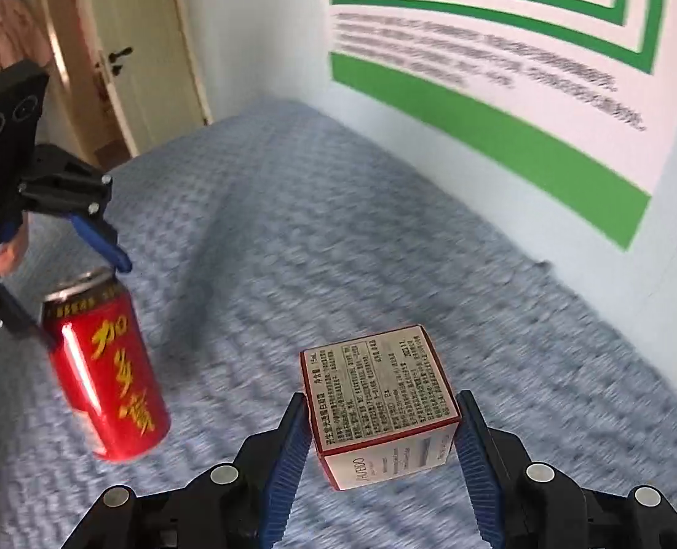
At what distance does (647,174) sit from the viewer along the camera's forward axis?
17.8cm

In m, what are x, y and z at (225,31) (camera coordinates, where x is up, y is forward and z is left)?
(0.791, 1.005, 0.386)

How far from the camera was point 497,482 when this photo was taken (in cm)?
6.9

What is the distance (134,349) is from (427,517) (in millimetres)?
189

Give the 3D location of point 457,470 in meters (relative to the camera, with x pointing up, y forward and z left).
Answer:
(-0.111, 0.186, -0.066)

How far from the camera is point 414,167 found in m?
0.432

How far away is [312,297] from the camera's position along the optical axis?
0.300 metres

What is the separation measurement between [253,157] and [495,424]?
1.479 ft

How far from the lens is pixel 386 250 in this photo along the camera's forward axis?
32.8cm

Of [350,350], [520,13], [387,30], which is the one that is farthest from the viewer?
[387,30]

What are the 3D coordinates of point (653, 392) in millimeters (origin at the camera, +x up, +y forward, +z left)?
(-79, 188, -221)

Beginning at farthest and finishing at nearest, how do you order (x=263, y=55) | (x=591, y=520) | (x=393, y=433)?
(x=263, y=55) → (x=393, y=433) → (x=591, y=520)

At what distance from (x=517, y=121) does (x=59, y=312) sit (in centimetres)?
34.3

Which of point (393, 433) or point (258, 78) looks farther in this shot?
point (258, 78)

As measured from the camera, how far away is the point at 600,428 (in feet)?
0.600

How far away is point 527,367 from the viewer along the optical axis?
0.743 feet

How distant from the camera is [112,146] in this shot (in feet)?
9.375

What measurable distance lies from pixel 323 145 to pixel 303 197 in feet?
0.440

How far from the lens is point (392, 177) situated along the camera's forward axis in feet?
1.365

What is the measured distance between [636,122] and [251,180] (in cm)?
41.0

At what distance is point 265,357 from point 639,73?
1.049 feet

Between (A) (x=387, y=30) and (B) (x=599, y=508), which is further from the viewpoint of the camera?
(A) (x=387, y=30)

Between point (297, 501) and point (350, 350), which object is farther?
point (297, 501)
